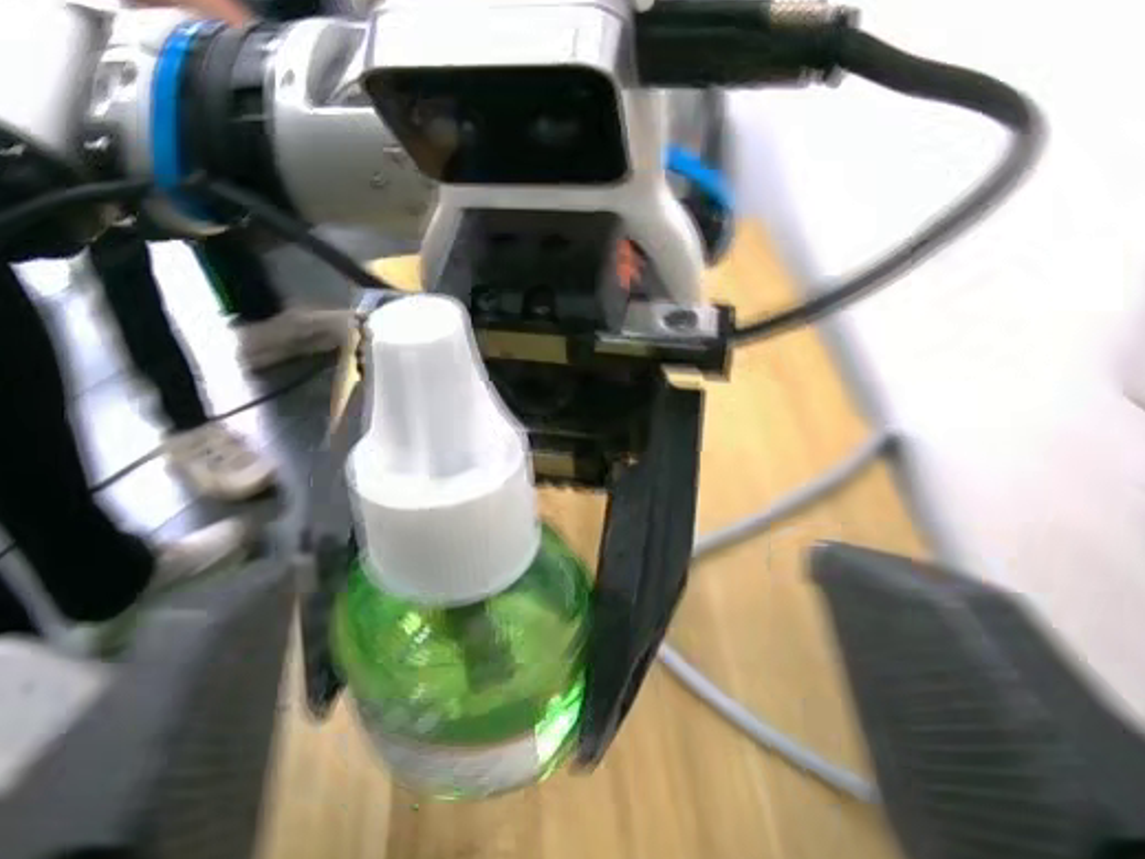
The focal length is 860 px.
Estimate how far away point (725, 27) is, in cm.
13.2
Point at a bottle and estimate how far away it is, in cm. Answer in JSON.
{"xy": [461, 617], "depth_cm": 11.8}
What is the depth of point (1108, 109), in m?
0.269
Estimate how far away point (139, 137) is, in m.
0.264
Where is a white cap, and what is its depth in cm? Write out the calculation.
Pixel: (441, 465)
Edge pixels: (414, 295), (458, 602)
Apparent size = sqrt((458 - 414)^2 + (602 - 295)^2) = 310 px
Physical size ≈ 4.1 cm
Distance from the camera = focal length * physical size / apparent size = 860 * 4.1 / 310 = 11.4 cm
